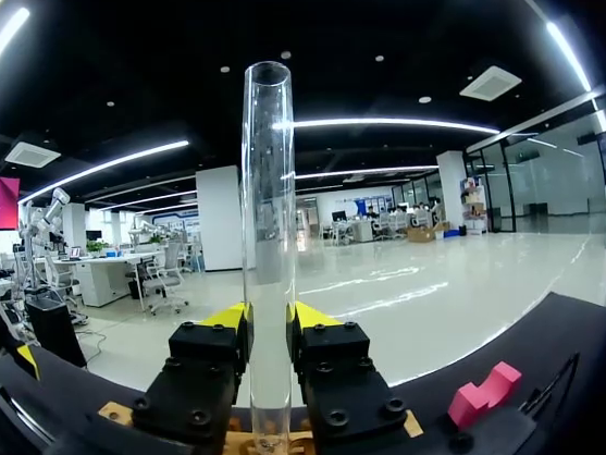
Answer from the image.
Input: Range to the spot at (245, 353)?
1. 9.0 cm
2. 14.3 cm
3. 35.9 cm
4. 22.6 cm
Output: 1
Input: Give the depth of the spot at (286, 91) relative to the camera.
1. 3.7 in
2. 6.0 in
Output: 1
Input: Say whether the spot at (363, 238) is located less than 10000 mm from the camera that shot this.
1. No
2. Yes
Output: 2
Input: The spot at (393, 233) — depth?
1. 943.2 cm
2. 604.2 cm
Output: 2
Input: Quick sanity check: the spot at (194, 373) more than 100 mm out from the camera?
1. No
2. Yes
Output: 1
